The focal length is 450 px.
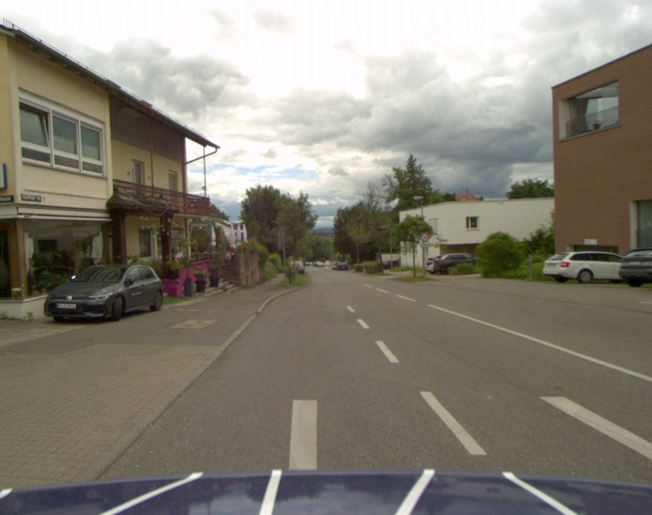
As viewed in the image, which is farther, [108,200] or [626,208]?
[626,208]

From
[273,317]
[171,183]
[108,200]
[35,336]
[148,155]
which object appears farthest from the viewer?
[171,183]

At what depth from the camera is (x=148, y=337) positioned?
9.30m

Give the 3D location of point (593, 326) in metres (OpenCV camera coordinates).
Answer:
(5.71, 1.48, 10.57)

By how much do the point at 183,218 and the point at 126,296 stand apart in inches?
465

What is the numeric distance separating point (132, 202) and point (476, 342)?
491 inches

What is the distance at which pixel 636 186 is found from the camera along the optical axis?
950 inches

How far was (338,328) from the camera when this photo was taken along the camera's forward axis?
34.8 ft

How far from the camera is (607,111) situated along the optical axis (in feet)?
84.5

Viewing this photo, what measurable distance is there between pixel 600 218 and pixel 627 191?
2.11m

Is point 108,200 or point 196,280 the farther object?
point 196,280

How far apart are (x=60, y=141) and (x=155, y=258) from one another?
936cm

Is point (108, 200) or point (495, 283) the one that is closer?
point (108, 200)

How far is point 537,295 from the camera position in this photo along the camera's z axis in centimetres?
1794

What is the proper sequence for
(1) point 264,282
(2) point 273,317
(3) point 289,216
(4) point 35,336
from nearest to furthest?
(4) point 35,336 → (2) point 273,317 → (3) point 289,216 → (1) point 264,282

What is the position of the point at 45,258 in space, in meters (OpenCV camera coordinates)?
(-10.14, 0.02, 15.12)

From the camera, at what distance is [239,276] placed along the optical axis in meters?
25.1

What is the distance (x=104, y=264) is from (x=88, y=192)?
253cm

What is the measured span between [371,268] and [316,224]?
1834 cm

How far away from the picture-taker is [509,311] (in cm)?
1331

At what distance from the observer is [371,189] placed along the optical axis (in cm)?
4343

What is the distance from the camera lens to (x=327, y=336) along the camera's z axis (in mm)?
9307

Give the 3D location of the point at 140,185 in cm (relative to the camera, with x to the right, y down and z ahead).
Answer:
(-883, -337, 2020)
